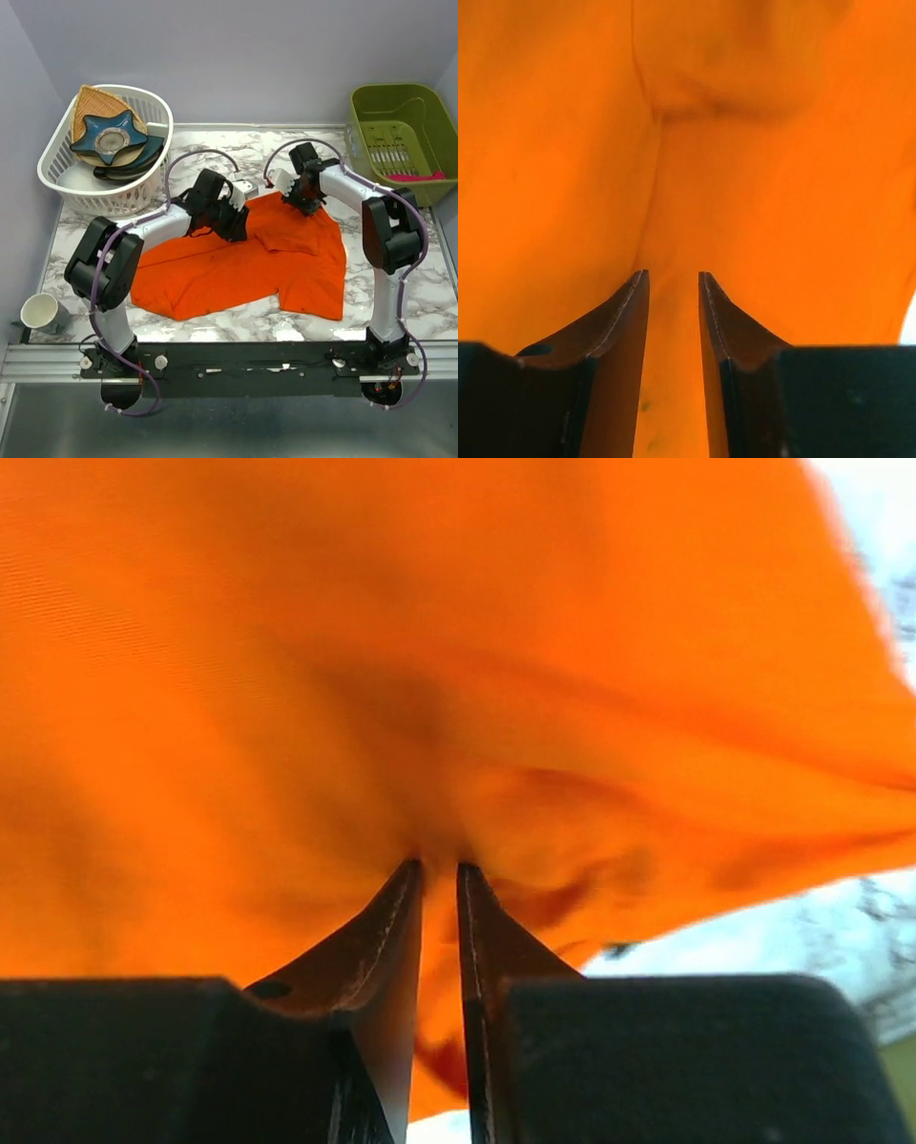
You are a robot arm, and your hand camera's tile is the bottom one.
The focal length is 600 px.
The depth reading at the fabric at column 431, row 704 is 0.12 m.
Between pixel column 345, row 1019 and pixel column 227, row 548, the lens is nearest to pixel column 345, row 1019.
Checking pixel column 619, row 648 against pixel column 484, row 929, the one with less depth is pixel column 484, row 929.
